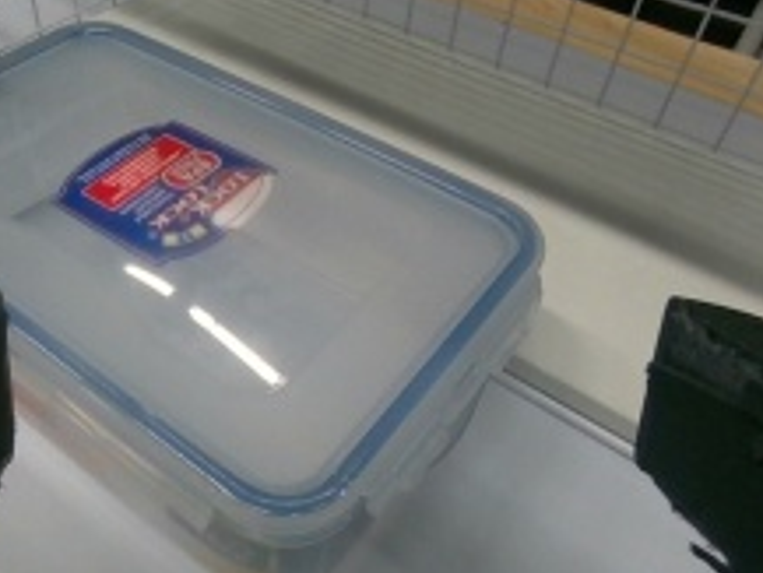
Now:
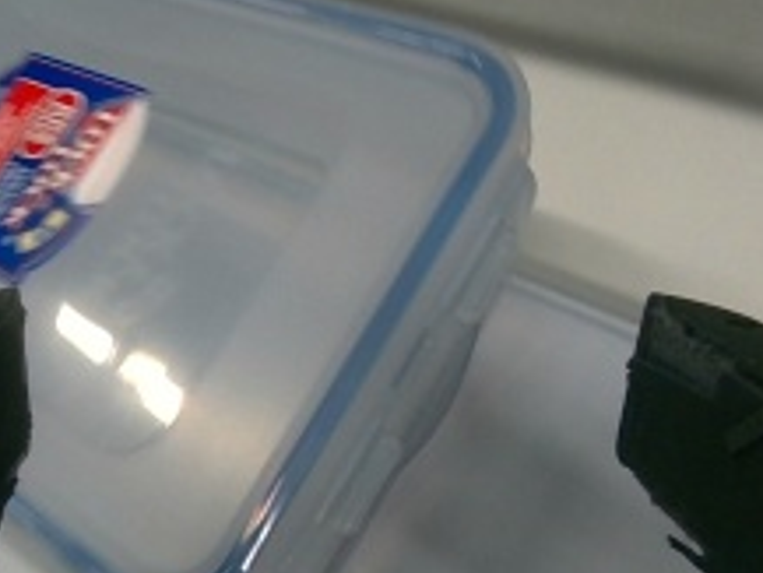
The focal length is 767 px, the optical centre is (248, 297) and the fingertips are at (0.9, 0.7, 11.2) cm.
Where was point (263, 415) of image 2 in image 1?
[346, 403]
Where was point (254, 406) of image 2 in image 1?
[340, 396]
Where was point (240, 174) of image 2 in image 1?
[331, 248]
